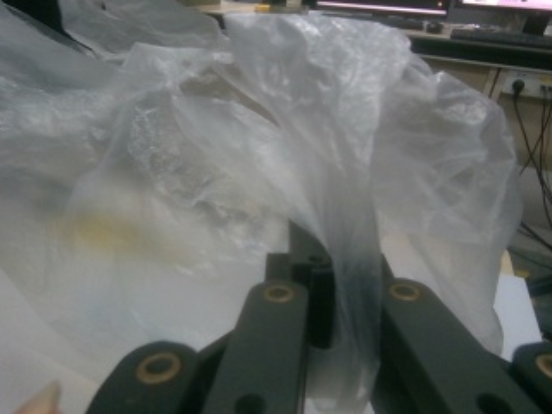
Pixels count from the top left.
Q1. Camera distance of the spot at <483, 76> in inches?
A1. 53.9 inches.

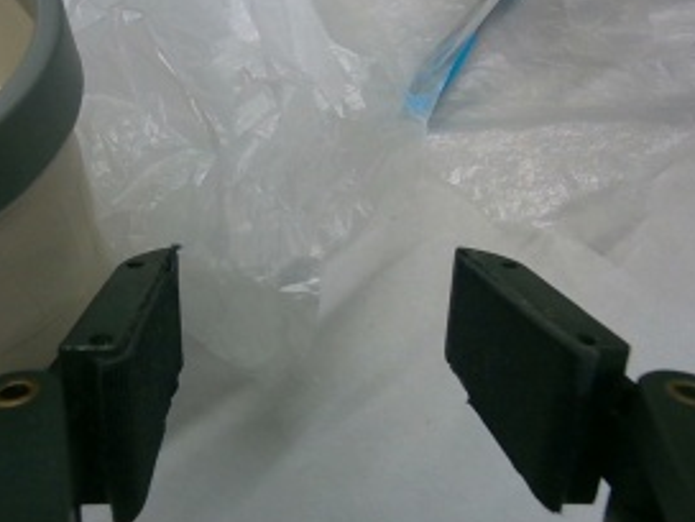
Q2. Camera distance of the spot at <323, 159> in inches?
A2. 7.7 inches.

